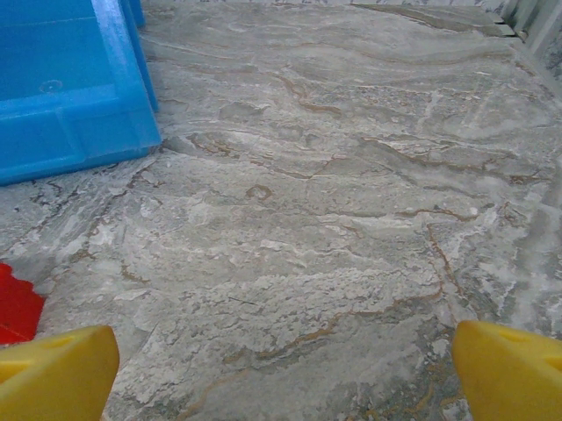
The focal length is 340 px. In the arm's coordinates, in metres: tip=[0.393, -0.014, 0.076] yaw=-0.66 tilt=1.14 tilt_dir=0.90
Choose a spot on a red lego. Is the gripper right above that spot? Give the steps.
Red lego: pixel (20, 303)
Spot straight below the gripper: (283, 391)
Error right in the picture: about -0.112 m
Error up in the picture: about 0.032 m
Picture right, in the arm's axes = (cos(yaw), sin(yaw)) = (cos(-0.66), sin(-0.66)) = (0.790, -0.613)
Picture up, in the arm's axes = (-sin(yaw), cos(yaw)) = (0.613, 0.790)
Move = error right * picture right + error up * picture up = -0.112 * (0.790, -0.613) + 0.032 * (0.613, 0.790) = (-0.069, 0.094) m
New position = tip + move = (0.393, -0.014) + (-0.069, 0.094) = (0.324, 0.080) m
Length of the move = sqrt((-0.069)^2 + 0.094^2) = 0.117 m
Lined up (within 0.02 m)? 0.117 >= 0.02, so no
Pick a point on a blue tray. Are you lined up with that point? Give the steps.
Blue tray: pixel (79, 104)
Spot straight below the gripper: (283, 391)
Error right in the picture: about -0.095 m
Error up in the picture: about 0.109 m
Picture right, in the arm's axes = (cos(yaw), sin(yaw)) = (cos(-0.66), sin(-0.66)) = (0.790, -0.613)
Picture up, in the arm's axes = (-sin(yaw), cos(yaw)) = (0.613, 0.790)
Move = error right * picture right + error up * picture up = -0.095 * (0.790, -0.613) + 0.109 * (0.613, 0.790) = (-0.008, 0.144) m
New position = tip + move = (0.393, -0.014) + (-0.008, 0.144) = (0.385, 0.130) m
Length of the move = sqrt((-0.008)^2 + 0.144^2) = 0.144 m
Lined up (within 0.02 m)? 0.144 >= 0.02, so no
